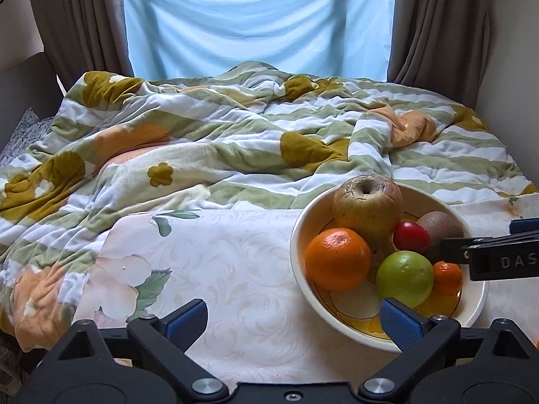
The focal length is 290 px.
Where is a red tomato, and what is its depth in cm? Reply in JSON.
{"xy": [411, 236], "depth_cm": 24.7}
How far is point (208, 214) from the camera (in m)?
0.343
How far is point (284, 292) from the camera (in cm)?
27.0
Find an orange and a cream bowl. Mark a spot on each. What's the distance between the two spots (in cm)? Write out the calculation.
Orange: at (337, 258), depth ≈ 23.8 cm
Cream bowl: at (351, 313), depth ≈ 24.8 cm
Gap in the image plane ≈ 5.2 cm
Depth gap = 24.8 − 23.8 = 1.0 cm
Total distance = √(gap in the image plane² + depth gap²) = √(5.2² + 1.0²) = 5.3 cm
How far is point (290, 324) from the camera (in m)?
0.249
